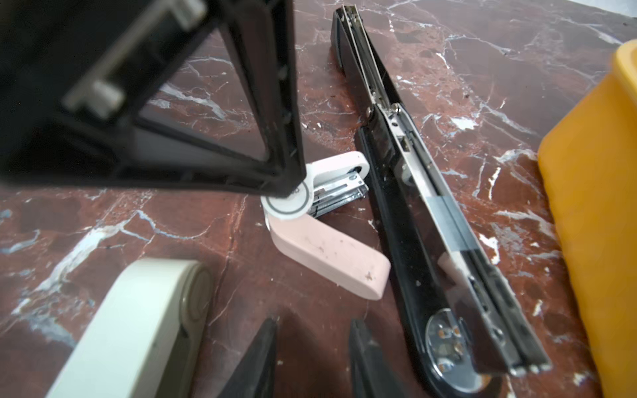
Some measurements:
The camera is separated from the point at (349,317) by 10.9 centimeters.
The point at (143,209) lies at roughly 13.1 centimeters from the camera.
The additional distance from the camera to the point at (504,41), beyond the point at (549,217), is 11.7 centimeters.
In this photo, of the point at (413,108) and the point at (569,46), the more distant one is the point at (569,46).
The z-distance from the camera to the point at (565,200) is 13.1 centimeters.
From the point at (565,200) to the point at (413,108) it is 11.2 centimeters.
